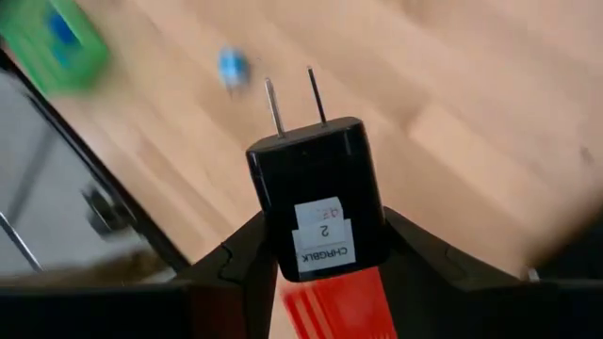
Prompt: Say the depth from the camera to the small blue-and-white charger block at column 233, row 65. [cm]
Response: The camera is 36.5 centimetres from the small blue-and-white charger block at column 233, row 65.

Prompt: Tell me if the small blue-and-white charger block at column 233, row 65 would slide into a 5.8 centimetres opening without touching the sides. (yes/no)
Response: yes

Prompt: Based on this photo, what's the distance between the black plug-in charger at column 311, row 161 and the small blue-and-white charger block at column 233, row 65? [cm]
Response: roughly 32.5 centimetres

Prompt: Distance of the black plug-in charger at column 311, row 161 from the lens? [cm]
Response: Maybe 7.5 centimetres.

